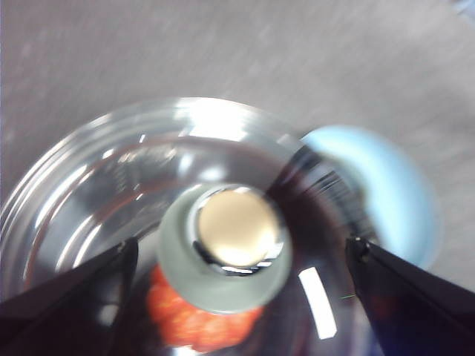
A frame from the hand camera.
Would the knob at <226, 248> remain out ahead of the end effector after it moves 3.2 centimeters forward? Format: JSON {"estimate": false}
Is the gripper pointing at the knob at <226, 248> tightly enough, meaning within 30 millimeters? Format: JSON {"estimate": true}
